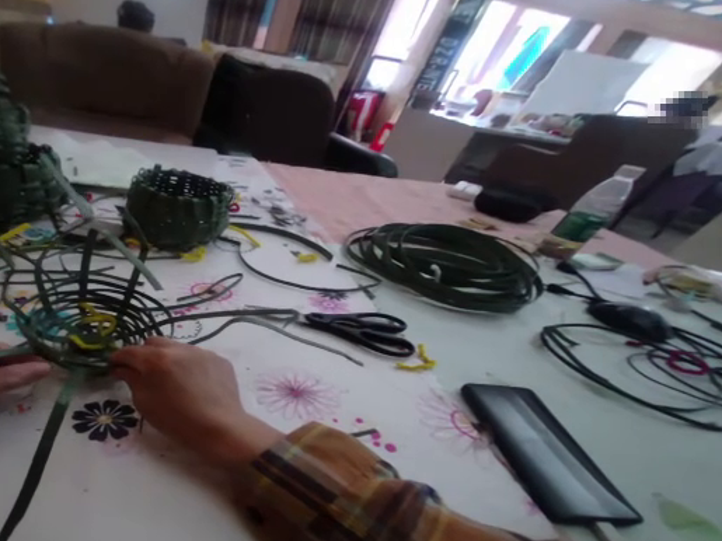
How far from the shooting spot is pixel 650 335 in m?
0.786

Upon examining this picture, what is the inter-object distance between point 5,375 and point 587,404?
0.568 metres

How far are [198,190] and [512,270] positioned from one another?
524 mm

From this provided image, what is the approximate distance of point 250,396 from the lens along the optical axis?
364 millimetres

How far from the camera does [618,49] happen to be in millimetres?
6810

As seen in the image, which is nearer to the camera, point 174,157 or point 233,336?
point 233,336

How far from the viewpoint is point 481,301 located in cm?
68.6

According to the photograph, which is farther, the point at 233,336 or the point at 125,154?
the point at 125,154

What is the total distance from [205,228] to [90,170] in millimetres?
380

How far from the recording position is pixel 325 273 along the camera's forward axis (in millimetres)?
655

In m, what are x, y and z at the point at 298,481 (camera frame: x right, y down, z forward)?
(-0.033, 0.163, 0.240)

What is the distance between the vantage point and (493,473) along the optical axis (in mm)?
387

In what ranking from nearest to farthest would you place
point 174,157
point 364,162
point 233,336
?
point 233,336 < point 174,157 < point 364,162

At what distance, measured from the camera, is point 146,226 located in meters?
0.550

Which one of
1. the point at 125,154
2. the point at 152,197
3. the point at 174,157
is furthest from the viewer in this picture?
the point at 174,157

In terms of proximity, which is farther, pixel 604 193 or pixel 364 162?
pixel 364 162

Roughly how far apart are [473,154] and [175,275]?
4324 millimetres

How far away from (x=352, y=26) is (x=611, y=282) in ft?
19.338

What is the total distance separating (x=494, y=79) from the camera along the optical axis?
7.022 m

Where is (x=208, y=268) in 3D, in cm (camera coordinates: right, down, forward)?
(-20.2, -0.7, 56.6)

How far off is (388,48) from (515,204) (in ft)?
19.252

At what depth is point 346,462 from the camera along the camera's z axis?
10.41 inches

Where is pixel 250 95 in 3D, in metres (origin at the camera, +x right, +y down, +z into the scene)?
(-0.413, -0.837, 1.686)
